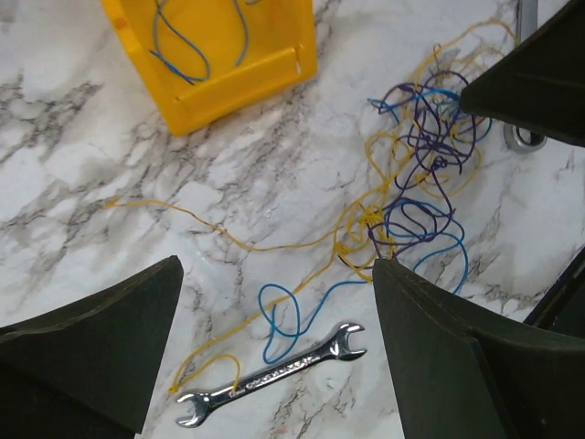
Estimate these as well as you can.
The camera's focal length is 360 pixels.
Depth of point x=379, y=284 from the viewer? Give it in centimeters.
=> 15.2 cm
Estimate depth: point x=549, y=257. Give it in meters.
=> 0.313 m
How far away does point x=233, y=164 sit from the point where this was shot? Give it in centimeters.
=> 28.2 cm
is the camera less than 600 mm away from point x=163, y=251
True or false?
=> True
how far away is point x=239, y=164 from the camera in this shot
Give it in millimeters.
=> 282 mm
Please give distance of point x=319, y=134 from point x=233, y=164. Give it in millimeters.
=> 74 mm
